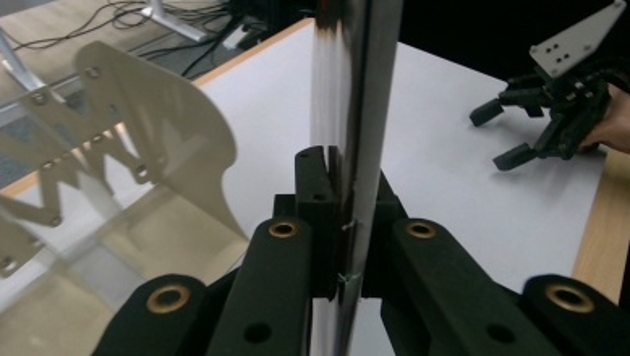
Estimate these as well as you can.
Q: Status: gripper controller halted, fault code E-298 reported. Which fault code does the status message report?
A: Fault code E-298
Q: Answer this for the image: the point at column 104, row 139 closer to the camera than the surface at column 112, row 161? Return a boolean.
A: true
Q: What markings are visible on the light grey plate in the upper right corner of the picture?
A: The plate is marked with several small, dark round holes.
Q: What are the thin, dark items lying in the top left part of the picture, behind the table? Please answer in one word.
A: Cables
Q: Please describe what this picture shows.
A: A dark gripper holds a shiny, upright object above a white-topped table, with a beige rack-like item on the left and another black gripper near a person's hand on the right.
